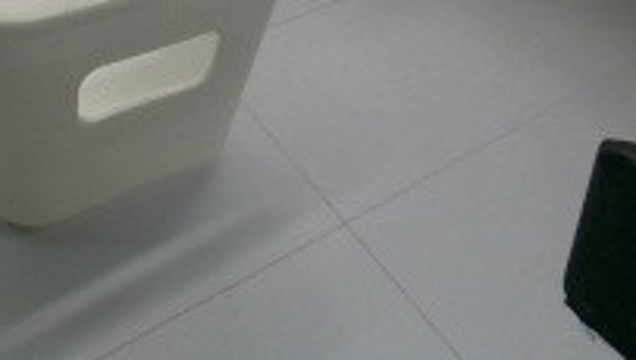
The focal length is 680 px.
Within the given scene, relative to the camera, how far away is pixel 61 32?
0.140 metres

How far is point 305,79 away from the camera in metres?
0.279

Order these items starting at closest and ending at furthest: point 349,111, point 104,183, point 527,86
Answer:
1. point 104,183
2. point 349,111
3. point 527,86

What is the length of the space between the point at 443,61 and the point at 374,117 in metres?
0.051

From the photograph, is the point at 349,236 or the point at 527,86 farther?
the point at 527,86

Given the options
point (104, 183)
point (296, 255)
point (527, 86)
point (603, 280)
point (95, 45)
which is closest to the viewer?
point (603, 280)

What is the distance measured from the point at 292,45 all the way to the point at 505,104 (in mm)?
91

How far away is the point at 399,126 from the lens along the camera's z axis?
0.277m

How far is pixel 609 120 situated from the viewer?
0.311 meters

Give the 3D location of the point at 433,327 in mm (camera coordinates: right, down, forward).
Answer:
(37, 48, 228)

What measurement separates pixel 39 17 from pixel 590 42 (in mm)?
275

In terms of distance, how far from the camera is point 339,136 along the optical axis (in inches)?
10.47

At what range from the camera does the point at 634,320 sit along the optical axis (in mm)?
86

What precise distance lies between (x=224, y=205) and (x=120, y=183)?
0.125ft

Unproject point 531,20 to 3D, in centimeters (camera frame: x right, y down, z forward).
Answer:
(9.6, -7.3, 33.9)

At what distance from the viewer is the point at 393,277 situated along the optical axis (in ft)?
0.770

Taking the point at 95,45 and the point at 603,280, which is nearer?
the point at 603,280

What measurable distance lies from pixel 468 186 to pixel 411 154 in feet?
0.078

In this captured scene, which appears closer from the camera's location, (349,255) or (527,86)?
(349,255)

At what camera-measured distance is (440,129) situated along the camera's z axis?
0.925 ft

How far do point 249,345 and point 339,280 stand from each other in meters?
0.040

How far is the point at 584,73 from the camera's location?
12.83 inches

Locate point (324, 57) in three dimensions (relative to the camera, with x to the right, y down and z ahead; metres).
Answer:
(0.001, -0.050, 0.289)
